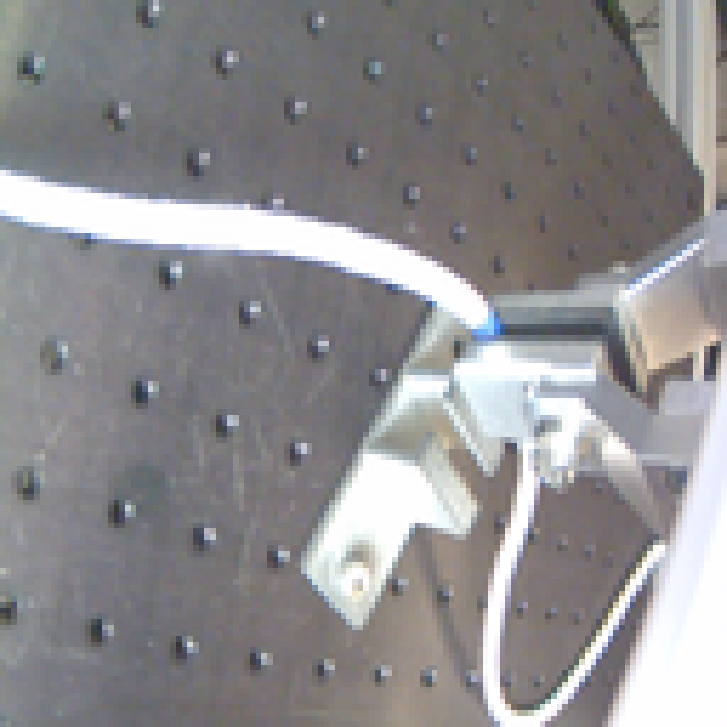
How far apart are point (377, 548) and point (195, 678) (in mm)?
68

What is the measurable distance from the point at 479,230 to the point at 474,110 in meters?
0.036

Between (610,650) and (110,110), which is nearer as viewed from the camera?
(110,110)

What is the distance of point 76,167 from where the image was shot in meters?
0.139

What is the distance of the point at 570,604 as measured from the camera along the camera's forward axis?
0.273 meters

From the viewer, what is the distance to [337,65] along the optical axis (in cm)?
18.7

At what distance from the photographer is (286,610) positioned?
0.177 m

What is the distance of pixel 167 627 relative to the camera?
15.4cm

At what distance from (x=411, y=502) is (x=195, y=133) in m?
0.108

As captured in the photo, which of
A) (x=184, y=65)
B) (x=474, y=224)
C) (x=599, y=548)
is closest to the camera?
(x=184, y=65)

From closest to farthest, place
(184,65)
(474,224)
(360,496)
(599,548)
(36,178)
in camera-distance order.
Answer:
(36,178) → (184,65) → (360,496) → (474,224) → (599,548)

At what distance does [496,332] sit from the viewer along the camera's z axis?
0.457 ft

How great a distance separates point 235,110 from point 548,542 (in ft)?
0.634

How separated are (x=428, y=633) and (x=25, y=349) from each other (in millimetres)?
157

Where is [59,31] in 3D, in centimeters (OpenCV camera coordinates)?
(-7.8, -6.5, 13.4)

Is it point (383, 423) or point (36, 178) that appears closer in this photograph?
point (36, 178)

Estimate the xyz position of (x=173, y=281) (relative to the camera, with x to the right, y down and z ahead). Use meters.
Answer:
(-0.050, -0.016, 0.156)

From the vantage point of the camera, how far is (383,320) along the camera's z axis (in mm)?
199

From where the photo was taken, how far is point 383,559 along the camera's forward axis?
19.7cm

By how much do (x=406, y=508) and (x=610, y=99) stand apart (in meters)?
0.212

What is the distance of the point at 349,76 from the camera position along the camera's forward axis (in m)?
0.190

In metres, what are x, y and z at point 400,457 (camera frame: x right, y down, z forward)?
(0.013, 0.022, 0.180)

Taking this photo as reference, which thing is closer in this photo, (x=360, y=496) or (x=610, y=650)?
(x=360, y=496)
